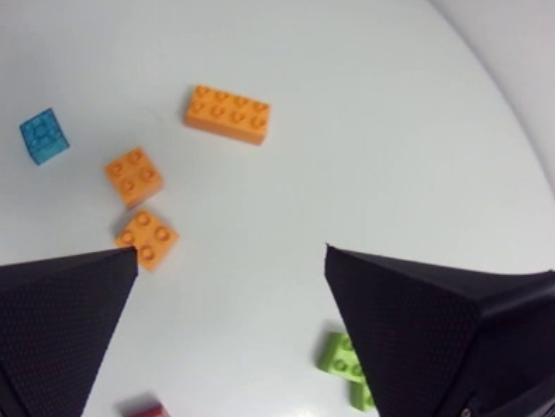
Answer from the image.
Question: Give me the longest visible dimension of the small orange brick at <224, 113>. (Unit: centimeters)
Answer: About 6.2 centimeters.

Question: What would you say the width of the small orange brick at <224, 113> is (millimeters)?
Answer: Approximately 34 millimeters.

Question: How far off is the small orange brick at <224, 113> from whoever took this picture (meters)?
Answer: Approximately 0.244 meters.

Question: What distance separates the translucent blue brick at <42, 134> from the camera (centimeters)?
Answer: Somewhere near 21.1 centimeters.

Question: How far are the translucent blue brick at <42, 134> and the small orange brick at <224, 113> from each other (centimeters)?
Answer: Somewhere around 14.2 centimeters.

